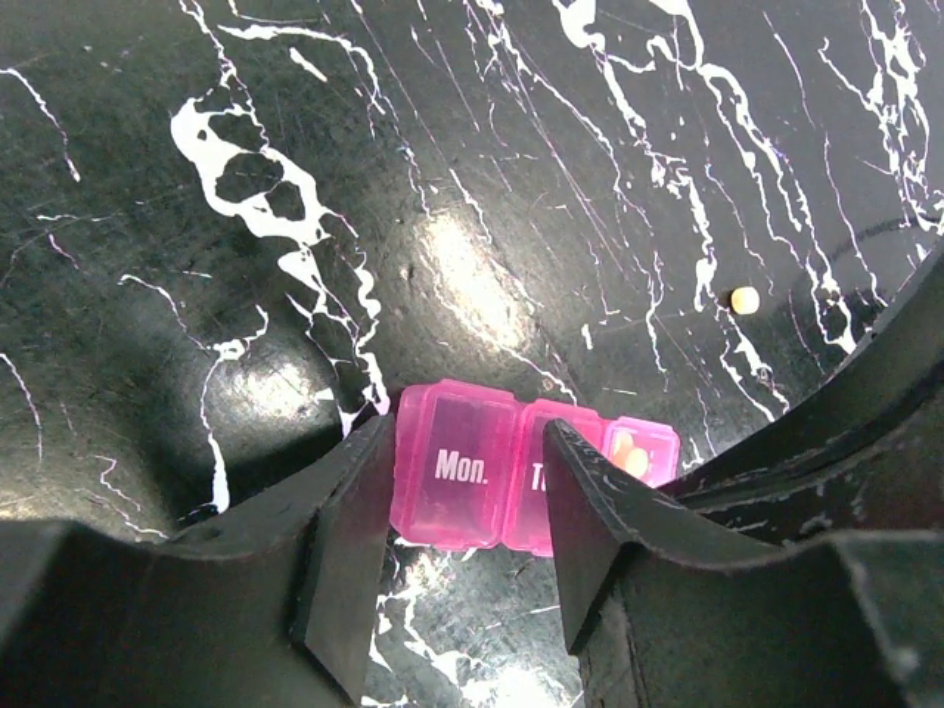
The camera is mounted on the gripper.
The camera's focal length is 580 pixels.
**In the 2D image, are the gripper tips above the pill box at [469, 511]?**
yes

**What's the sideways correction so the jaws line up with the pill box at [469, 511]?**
0.1 cm right

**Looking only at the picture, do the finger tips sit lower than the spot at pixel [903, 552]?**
no

